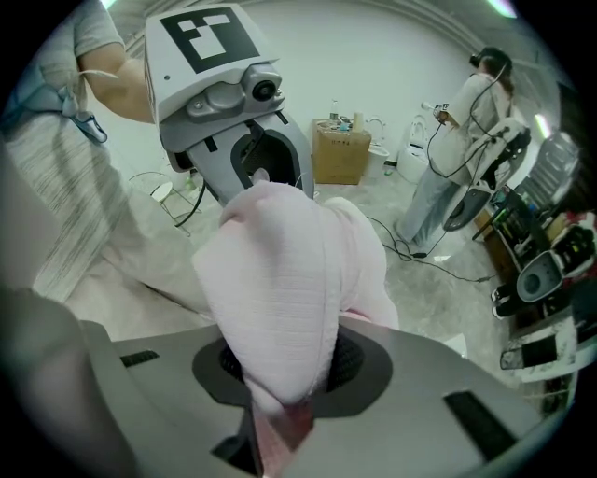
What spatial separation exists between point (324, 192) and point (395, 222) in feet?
2.870

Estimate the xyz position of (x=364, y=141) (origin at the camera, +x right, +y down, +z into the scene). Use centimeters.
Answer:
(77.9, -110.7, 124.4)

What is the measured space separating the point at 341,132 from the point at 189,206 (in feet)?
6.748

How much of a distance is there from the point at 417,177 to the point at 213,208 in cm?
309.4

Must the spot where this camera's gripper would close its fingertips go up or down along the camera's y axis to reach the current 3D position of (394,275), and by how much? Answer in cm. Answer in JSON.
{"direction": "down", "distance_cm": 21.0}

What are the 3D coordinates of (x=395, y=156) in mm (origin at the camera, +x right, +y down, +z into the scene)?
(1846, -1551, 1955)

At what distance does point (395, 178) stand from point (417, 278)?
1.749m

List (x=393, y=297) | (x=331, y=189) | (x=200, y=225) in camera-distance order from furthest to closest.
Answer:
(x=331, y=189) > (x=200, y=225) > (x=393, y=297)

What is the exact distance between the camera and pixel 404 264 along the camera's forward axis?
1.020 m

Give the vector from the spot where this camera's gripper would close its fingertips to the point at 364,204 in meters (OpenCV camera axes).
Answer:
(0.825, -0.490, 1.374)

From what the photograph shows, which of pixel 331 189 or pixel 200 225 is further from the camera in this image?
pixel 331 189

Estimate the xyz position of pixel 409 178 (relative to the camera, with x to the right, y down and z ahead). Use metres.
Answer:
(1.935, -1.071, 1.834)

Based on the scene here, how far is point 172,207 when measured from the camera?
64.89 inches

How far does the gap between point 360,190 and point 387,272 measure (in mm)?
1116

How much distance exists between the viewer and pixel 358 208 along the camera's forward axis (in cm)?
143.9

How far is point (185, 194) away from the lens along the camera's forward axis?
1848 millimetres

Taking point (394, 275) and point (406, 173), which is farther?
point (406, 173)

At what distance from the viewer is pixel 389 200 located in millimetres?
1530

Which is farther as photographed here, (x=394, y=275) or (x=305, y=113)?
(x=305, y=113)

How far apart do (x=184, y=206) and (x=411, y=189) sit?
10.945 feet

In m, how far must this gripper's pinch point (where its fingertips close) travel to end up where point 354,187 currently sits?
1.961

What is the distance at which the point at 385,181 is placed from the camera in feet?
5.892

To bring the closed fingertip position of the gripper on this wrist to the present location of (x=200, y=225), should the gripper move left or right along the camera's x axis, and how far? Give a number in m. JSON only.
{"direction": "left", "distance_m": 1.032}

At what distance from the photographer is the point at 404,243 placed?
3.745 ft

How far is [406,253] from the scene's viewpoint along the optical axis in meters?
1.081

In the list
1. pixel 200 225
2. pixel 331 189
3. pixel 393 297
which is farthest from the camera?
pixel 331 189

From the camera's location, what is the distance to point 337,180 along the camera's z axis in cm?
167.7
